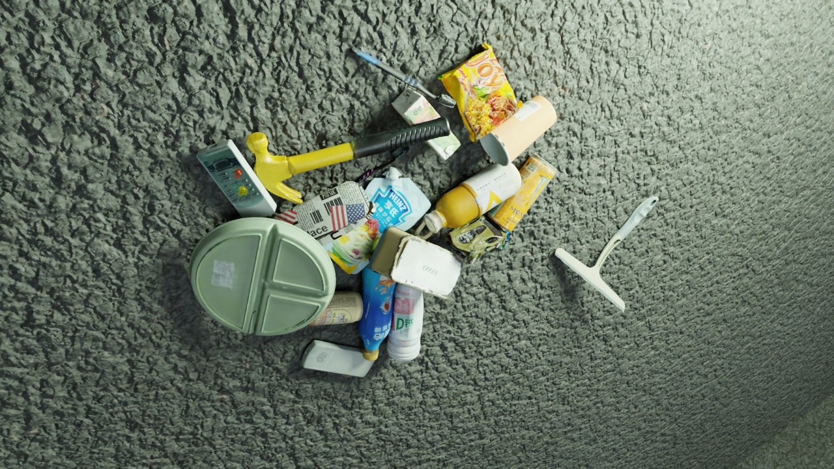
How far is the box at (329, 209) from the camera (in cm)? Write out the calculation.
Edges: (278, 219), (356, 182)
Actual span ≈ 13.6 cm
Apparent span = √((356 − 278)² + (219 − 182)²) = 86 px
Focal length ≈ 600 px
Depth = focal length × actual span ÷ apparent span = 600 × 13.6 ÷ 86 = 94.9 cm
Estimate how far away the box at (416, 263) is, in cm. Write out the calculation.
Edges: (377, 246), (457, 280)
Actual span ≈ 15.0 cm
Apparent span = √((457 − 377)² + (280 − 246)²) = 87 px
Depth = focal length × actual span ÷ apparent span = 600 × 15.0 ÷ 87 = 103.4 cm
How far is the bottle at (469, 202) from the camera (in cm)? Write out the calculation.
Edges: (417, 233), (518, 170)
Actual span ≈ 21.2 cm
Apparent span = √((518 − 417)² + (233 − 170)²) = 119 px
Depth = focal length × actual span ÷ apparent span = 600 × 21.2 ÷ 119 = 106.9 cm
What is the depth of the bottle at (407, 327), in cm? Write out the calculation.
Edges: (411, 287), (401, 361)
Actual span ≈ 14.4 cm
Apparent span = √((411 − 401)² + (361 − 287)²) = 75 px
Depth = focal length × actual span ÷ apparent span = 600 × 14.4 ÷ 75 = 115.2 cm
